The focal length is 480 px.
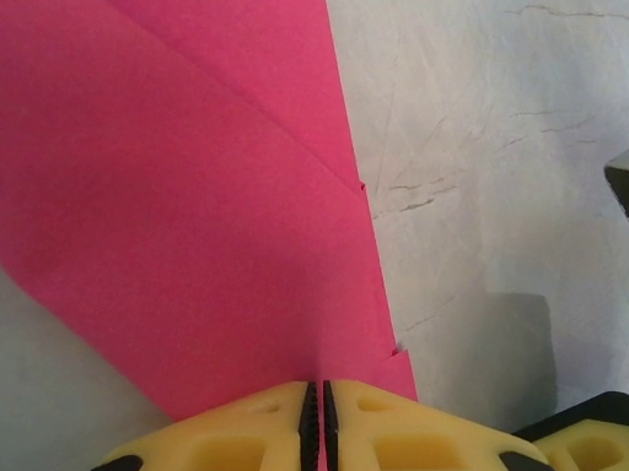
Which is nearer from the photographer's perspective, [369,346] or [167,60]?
[167,60]

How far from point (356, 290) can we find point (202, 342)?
0.033 meters

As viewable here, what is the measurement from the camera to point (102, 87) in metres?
0.068

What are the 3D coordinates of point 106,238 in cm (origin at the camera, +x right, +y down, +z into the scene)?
(-3.1, 0.0, 7.1)

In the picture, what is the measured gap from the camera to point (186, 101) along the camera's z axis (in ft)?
0.244

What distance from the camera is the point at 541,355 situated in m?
0.142

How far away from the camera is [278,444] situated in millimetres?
66

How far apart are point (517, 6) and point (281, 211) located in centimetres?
8.4

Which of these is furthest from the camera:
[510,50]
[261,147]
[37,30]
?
[510,50]

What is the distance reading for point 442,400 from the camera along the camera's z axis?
0.391ft

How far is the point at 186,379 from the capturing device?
0.265 feet

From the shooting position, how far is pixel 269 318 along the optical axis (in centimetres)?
8.8

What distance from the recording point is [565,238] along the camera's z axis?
0.142 metres

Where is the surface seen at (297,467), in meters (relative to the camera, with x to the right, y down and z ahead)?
(-0.002, 0.030, 0.063)

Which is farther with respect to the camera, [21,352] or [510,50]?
[510,50]

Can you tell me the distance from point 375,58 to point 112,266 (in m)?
0.063

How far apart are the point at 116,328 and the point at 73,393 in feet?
0.036

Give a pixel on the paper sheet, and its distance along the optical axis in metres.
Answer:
(173, 171), 0.075 metres
